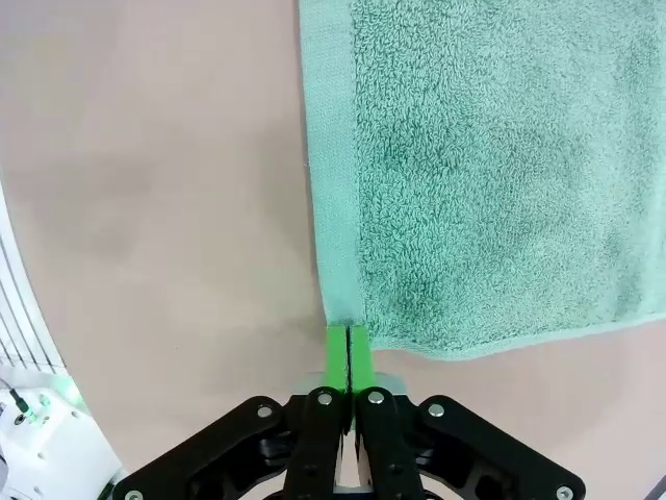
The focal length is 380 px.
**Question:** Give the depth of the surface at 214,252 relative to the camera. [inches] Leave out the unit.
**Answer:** 5.8

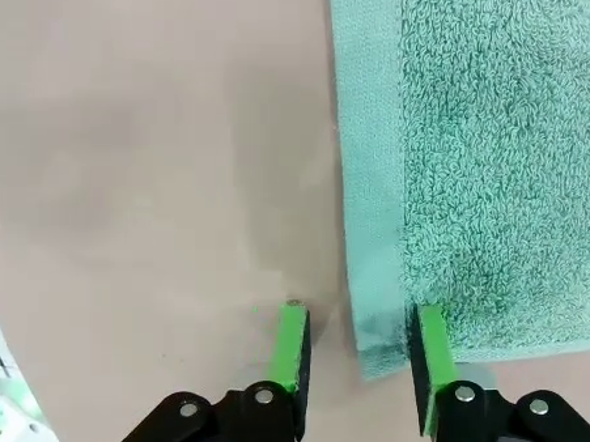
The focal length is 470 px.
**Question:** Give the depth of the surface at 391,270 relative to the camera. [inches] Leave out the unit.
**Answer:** 5.7

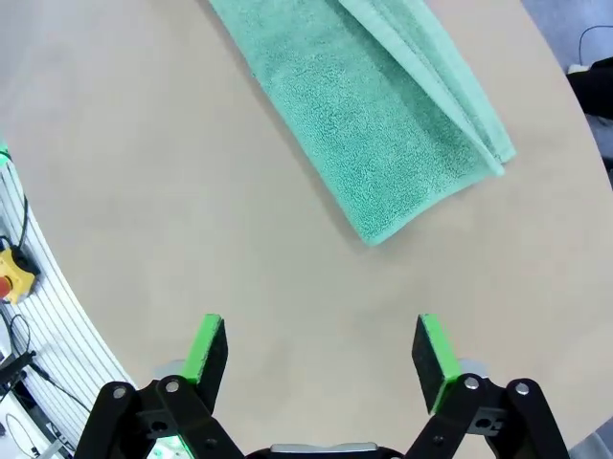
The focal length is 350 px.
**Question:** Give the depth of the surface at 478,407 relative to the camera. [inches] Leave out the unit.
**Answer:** 3.2

